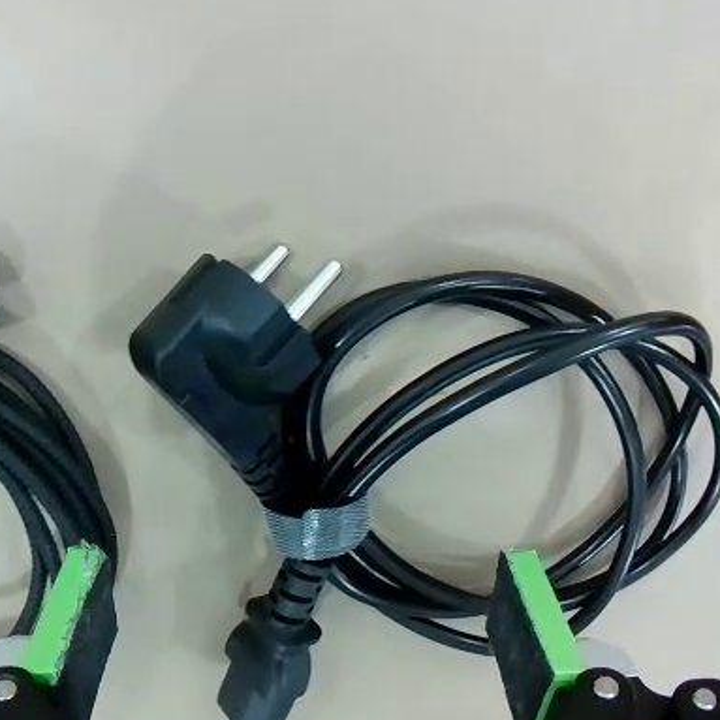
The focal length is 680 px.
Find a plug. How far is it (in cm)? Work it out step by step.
Position in the image: (224, 350)
Opposite edges: (136, 330), (303, 383)
Apparent size = sqrt((303 - 136)^2 + (383 - 330)^2) = 175 px
Physical size ≈ 3.8 cm
Distance = focal length * physical size / apparent size = 680 * 3.8 / 175 = 14.8 cm
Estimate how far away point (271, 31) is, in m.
0.147
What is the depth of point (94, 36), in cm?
14.3
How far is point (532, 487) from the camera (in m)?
0.197
